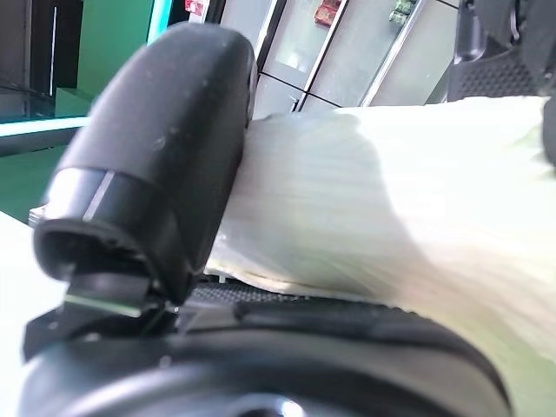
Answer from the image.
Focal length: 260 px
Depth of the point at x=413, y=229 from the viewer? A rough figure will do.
Approximately 8 cm.

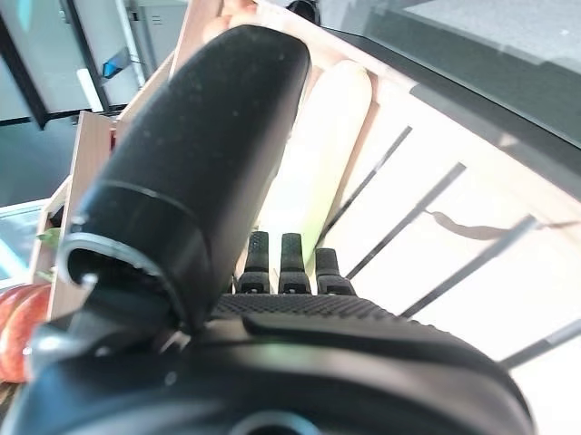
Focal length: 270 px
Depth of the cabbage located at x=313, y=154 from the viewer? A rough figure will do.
Approximately 33 cm.

